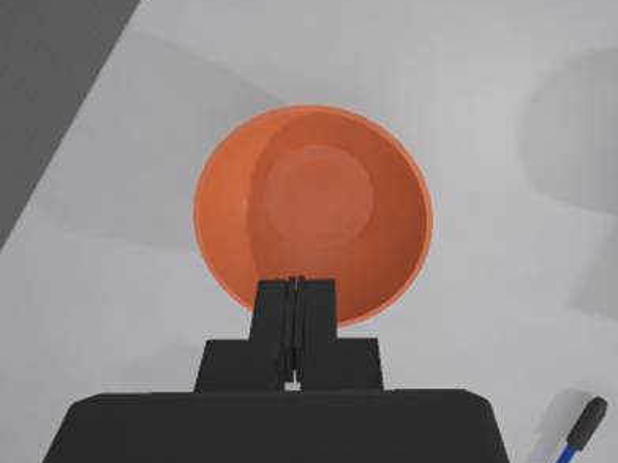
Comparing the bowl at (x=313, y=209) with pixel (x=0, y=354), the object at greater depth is pixel (x=0, y=354).
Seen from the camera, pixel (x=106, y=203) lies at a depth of 28.8 centimetres.
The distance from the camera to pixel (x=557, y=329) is 29.1 centimetres.
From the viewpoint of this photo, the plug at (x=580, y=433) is 30.8 centimetres away.
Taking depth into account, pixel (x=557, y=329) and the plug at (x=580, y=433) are 7.5 centimetres apart.
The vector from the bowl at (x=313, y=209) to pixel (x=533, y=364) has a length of 17.7 centimetres.
